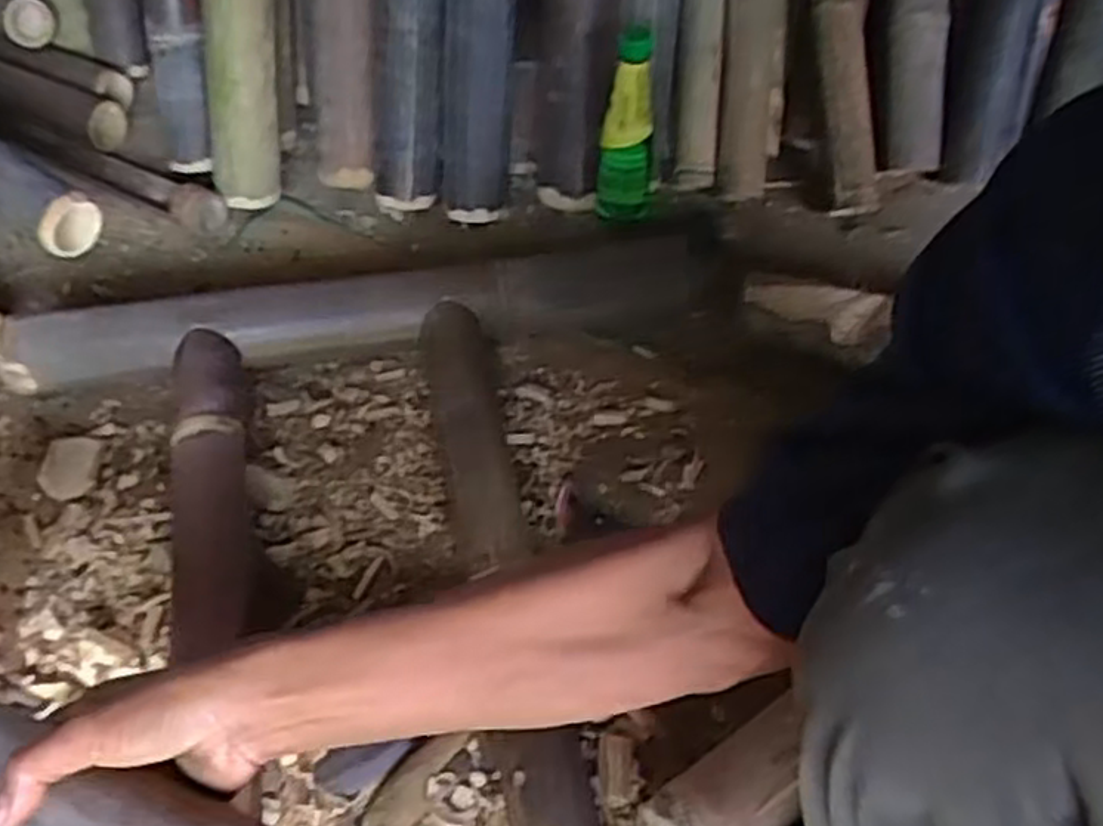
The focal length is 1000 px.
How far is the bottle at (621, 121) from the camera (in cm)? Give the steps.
Edge pixels: (630, 24), (623, 220)
True span ≈ 20.0 cm
Span in the image = √((630 - 623)² + (220 - 24)²) = 196 px
Distance from the camera = focal length · true span / span in the image = 1000 · 20.0 / 196 = 102.0 cm
